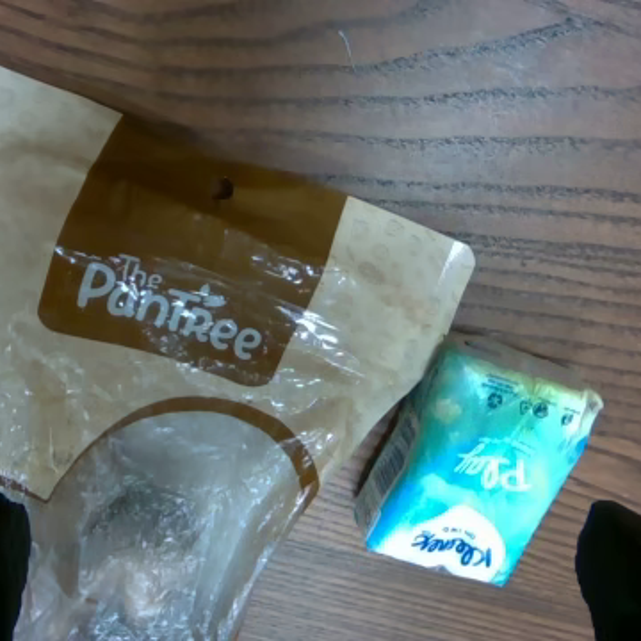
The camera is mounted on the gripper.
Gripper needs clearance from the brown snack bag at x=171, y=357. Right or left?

Right.

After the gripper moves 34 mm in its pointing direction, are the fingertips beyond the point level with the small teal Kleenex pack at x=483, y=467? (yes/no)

No.

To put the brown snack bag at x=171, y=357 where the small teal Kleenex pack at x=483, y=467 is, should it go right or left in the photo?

Right.

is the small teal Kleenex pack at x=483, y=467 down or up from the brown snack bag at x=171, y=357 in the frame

Down.

